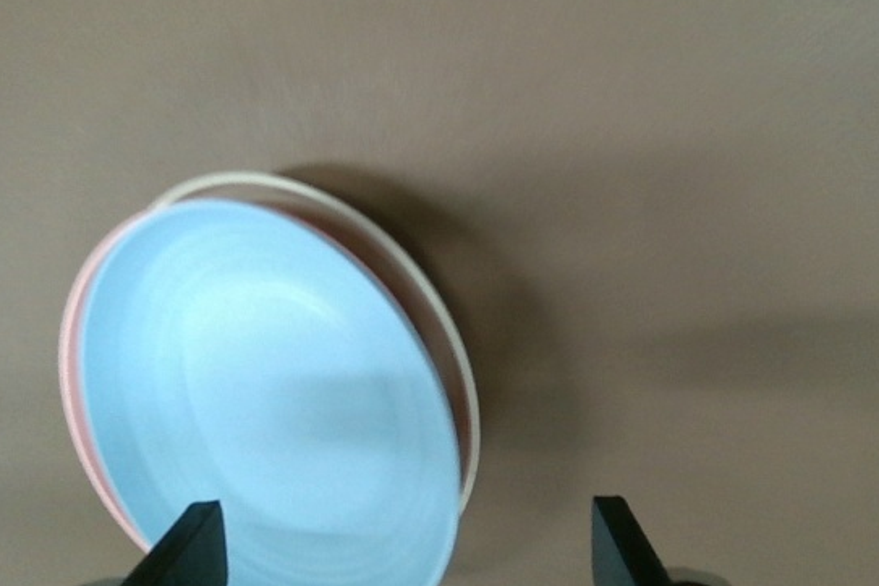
[request] What planar nudge makes the fingers point straight at the blue plate located at (x=258, y=377)? Answer in a sentence.
[reply] Getting the TCP in line with the blue plate located at (x=258, y=377) takes 7.1 centimeters left and 0.7 centimeters up.
[request] Distance from the jaw tips to the blue plate located at (x=258, y=377) along the approach axis? Answer in a sentence.
[reply] The forward offset of the blue plate located at (x=258, y=377) from the gripper's fingertips along the tool axis is 10.6 centimeters.
